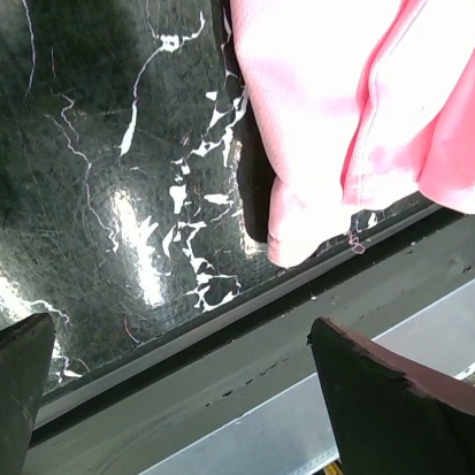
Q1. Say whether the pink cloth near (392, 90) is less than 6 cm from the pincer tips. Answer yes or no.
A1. No

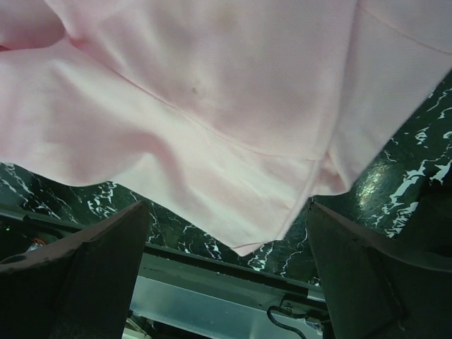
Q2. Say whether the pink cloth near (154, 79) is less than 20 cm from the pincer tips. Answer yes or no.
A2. Yes

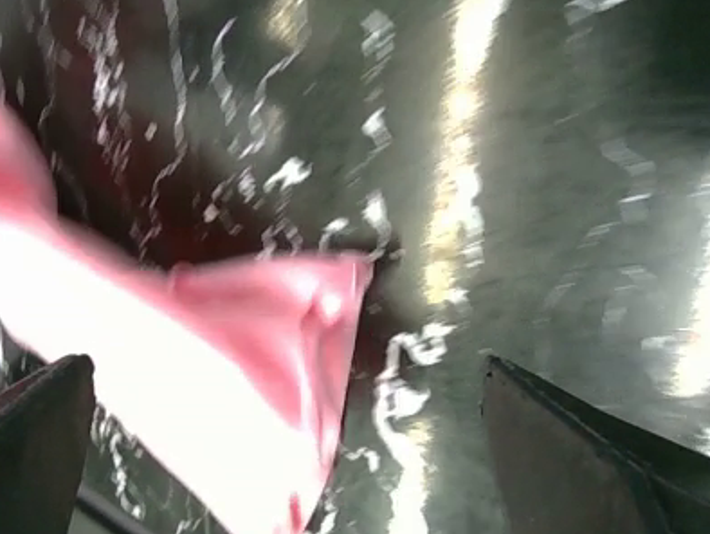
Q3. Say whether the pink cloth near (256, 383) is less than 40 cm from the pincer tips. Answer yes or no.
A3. Yes

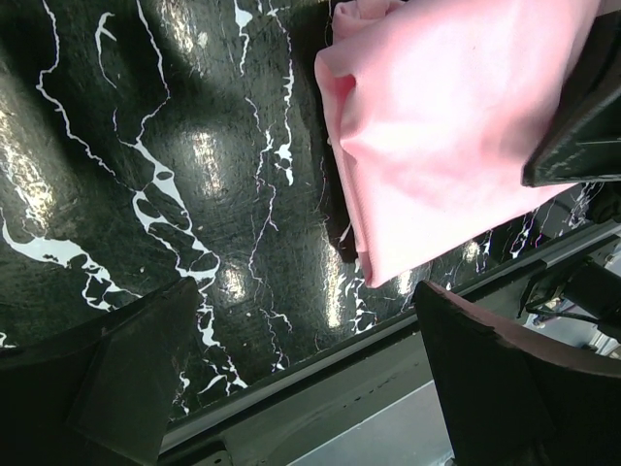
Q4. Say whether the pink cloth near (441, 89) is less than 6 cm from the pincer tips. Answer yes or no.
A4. No

